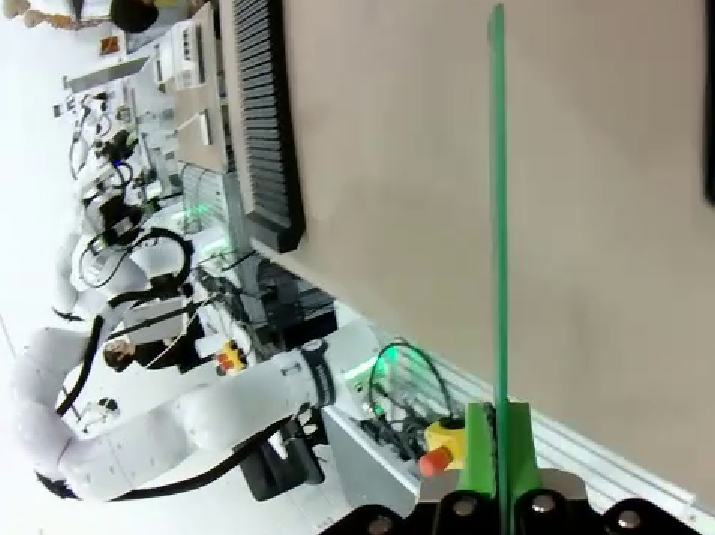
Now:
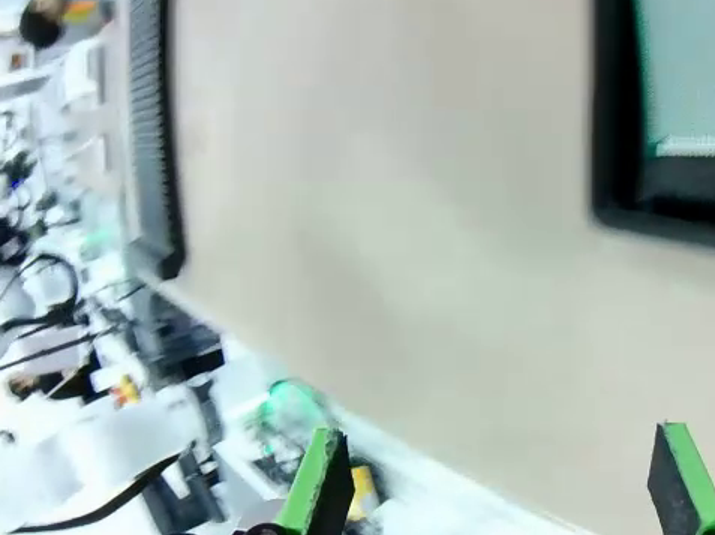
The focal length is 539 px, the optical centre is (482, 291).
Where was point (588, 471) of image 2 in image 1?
[695, 433]
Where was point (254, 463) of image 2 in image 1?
[364, 423]
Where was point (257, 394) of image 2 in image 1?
[368, 358]
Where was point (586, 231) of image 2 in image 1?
[699, 211]
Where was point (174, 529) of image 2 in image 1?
[272, 492]
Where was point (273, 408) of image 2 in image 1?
[384, 370]
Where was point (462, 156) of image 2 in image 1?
[585, 138]
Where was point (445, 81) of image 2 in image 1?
[567, 68]
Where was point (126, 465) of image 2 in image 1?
[239, 428]
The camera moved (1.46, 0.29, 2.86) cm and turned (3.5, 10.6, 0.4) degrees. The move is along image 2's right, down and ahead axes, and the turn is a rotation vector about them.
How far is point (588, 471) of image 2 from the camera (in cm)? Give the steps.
Same point in image 1: (695, 433)
Lens distortion: too large to triangulate
Depth by eye ≈ 31.7 cm
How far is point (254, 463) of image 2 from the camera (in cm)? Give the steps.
Same point in image 1: (364, 423)
Lens distortion: too large to triangulate
Depth by eye ≈ 100.9 cm
